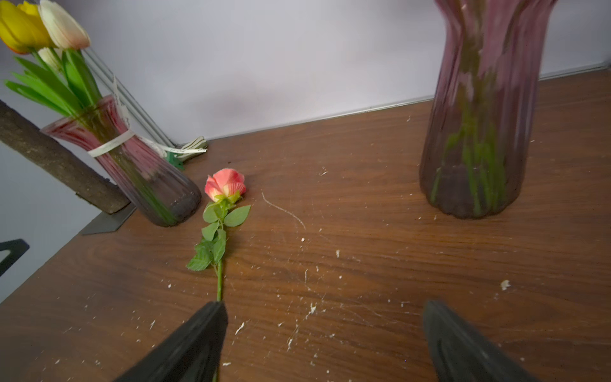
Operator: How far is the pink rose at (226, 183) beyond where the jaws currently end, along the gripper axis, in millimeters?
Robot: 303
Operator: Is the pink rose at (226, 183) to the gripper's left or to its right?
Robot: left
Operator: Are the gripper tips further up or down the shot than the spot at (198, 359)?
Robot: up
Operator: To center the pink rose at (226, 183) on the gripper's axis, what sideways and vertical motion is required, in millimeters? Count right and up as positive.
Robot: -165, -81
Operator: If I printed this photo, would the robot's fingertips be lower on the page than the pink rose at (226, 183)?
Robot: yes
